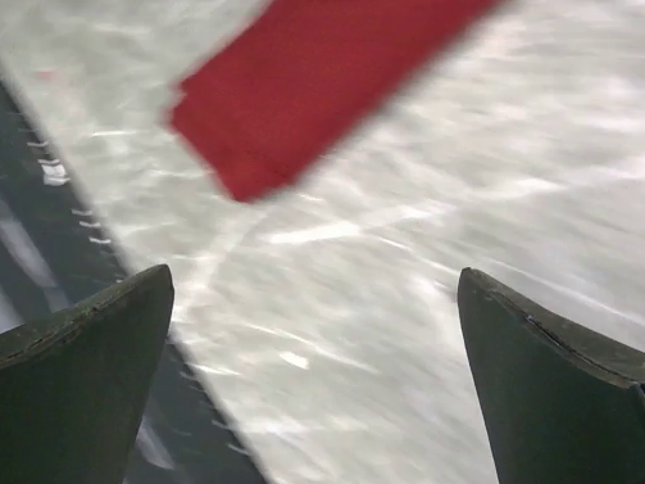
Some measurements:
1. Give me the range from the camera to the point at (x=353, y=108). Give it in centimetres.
Depth: 26.9 centimetres.
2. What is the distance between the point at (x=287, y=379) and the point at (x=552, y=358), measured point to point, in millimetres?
My estimate is 270 millimetres.
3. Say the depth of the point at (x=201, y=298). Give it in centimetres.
Estimated at 35.0 centimetres.
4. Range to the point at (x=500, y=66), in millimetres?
The point at (x=500, y=66) sits about 258 millimetres away.
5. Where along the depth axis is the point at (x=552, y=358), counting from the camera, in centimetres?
That's 8.7 centimetres.
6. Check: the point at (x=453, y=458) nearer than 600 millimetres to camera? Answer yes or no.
yes
